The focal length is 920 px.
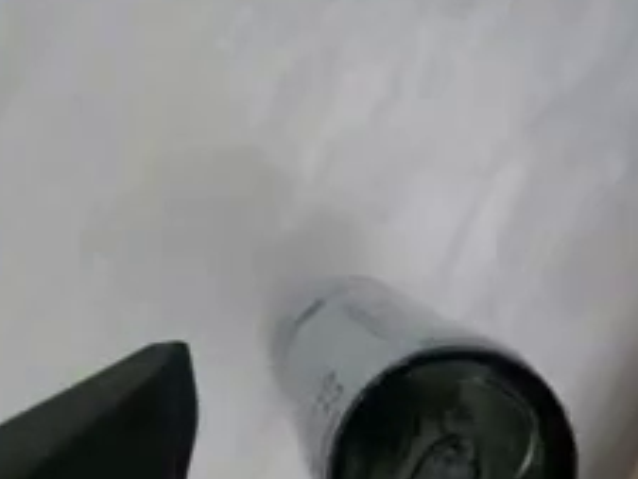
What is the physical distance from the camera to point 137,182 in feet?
1.12

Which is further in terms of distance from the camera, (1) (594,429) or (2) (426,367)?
(1) (594,429)

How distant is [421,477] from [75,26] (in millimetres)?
221

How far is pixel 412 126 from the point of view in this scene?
0.35 m

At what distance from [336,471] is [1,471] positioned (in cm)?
12.2

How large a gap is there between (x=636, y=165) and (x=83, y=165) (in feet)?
0.70

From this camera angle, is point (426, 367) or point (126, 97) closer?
point (426, 367)

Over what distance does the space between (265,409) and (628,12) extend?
0.699ft

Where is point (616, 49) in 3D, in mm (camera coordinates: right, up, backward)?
(121, 77, -360)

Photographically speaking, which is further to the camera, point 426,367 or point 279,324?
point 279,324

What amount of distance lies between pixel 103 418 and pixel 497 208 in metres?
0.29

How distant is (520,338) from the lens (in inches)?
14.19

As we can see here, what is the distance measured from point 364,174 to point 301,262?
0.04 meters

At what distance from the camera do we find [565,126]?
0.36 metres

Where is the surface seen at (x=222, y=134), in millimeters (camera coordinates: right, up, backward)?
(-34, 39, -345)

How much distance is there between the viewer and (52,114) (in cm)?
33.8

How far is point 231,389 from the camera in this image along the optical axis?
34.9cm

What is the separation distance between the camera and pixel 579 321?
0.36 m

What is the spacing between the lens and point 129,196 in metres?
0.34

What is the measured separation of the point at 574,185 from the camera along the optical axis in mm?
360

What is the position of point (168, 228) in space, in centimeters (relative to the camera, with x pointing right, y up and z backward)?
(-5.3, 0.4, -34.4)
